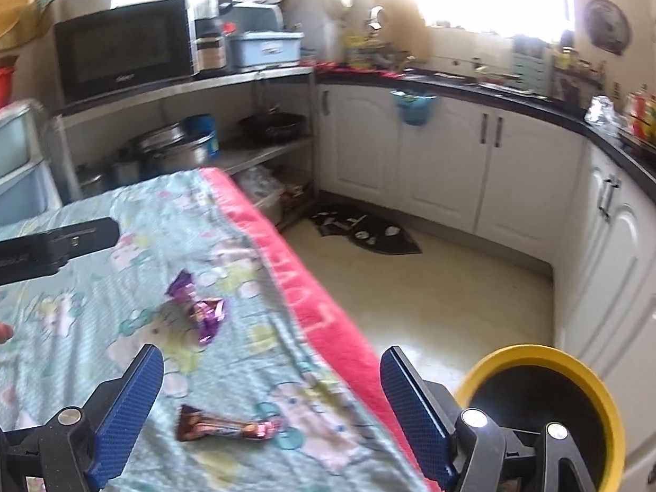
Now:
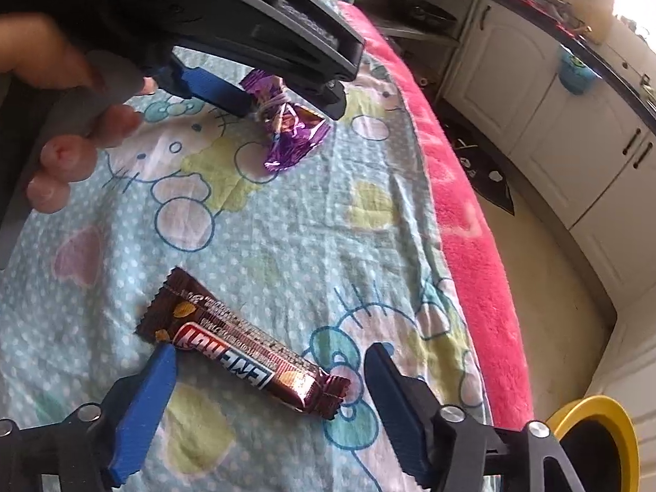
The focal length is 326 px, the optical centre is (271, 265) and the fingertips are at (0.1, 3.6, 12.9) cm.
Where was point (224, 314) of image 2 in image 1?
[211, 415]
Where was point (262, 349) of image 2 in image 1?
[233, 422]
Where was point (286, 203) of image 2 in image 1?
[219, 356]
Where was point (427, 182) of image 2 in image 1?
[290, 308]
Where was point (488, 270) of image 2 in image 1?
[342, 336]
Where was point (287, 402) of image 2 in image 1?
[253, 438]
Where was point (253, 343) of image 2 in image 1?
[229, 421]
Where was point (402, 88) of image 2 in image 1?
[262, 245]
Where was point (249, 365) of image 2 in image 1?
[230, 429]
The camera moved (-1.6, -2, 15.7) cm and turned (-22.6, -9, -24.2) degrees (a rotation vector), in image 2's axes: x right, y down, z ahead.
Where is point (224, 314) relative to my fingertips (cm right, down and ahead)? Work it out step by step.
Match in image 1: (211, 415)
Lens distortion: too large to triangulate
Estimated depth ≈ 12.4 cm
Right of the camera = (x − centre x) × depth / focal length = (224 − 271) × 12.4 / 326 = -1.8 cm
Down from the camera = (y − centre y) × depth / focal length = (314 − 265) × 12.4 / 326 = 1.9 cm
Offset = (right, down, depth) − fingertips = (-1.8, 1.9, 12.4) − (0.1, 3.6, 12.9) = (-1.9, -1.7, -0.5) cm
Between the fingers? no
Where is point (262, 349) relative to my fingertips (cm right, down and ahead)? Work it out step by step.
Match in image 1: (233, 422)
Lens distortion: too large to triangulate
Estimated depth ≈ 11.9 cm
Right of the camera = (x − centre x) × depth / focal length = (262 − 271) × 11.9 / 326 = -0.3 cm
Down from the camera = (y − centre y) × depth / focal length = (349 − 265) × 11.9 / 326 = 3.1 cm
Offset = (right, down, depth) − fingertips = (-0.3, 3.1, 11.9) − (0.1, 3.6, 12.9) = (-0.4, -0.5, -1.0) cm
Between the fingers? yes
